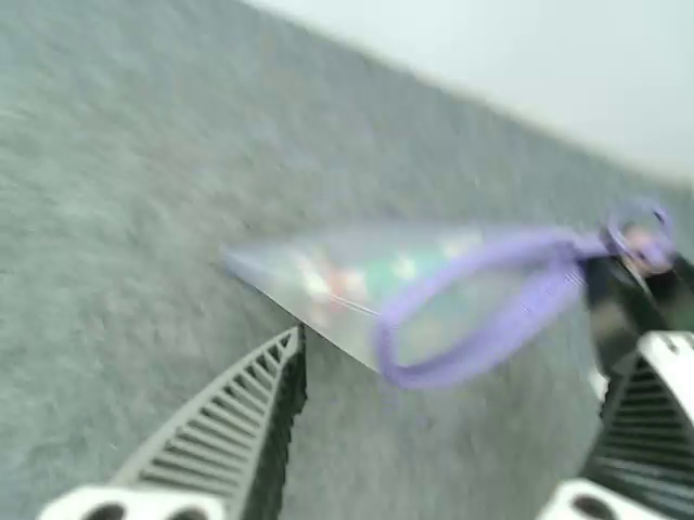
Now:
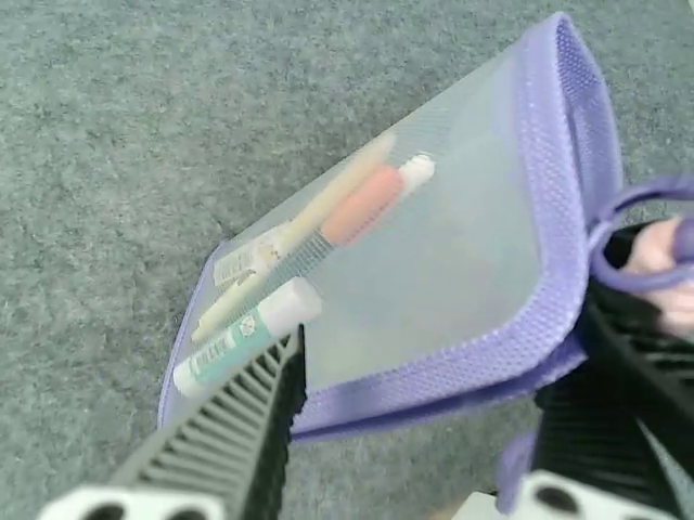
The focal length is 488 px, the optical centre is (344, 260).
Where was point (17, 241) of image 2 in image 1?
[172, 281]
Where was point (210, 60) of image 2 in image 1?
[341, 199]
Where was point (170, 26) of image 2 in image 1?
[322, 168]
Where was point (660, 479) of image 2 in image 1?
on the gripper
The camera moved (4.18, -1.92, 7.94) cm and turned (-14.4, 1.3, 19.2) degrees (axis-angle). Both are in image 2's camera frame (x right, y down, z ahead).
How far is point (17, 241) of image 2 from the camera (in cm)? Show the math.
Match in image 1: (172, 281)
Lens distortion: small
Corrected for the turn = (172, 281) rotated by (14.4, -1.3, -19.2) degrees = (155, 218)
Shift in x = 155 − 17 = 138 px
Pixels from centre = 155 − 344 = -189 px
Depth = (focal length × move right − pixels from centre × move ahead) ÷ shift = (488 × 4.18 − (-189) × 7.94) ÷ 138 = (2039.84 − (-1500.66)) ÷ 138 = 3540.5 ÷ 138 = 25.7 cm
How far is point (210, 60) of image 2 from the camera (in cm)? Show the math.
Match in image 1: (341, 199)
Lens distortion: small
Corrected for the turn = (341, 199) rotated by (14.4, -1.3, -19.2) degrees = (287, 77)
Shift in x = 287 − 210 = 77 px
Pixels from centre = 287 − 344 = -57 px
Depth = (focal length × move right − pixels from centre × move ahead) ÷ shift = (488 × 4.18 − (-57) × 7.94) ÷ 77 = (2039.84 − (-452.58)) ÷ 77 = 2492.42 ÷ 77 = 32.4 cm
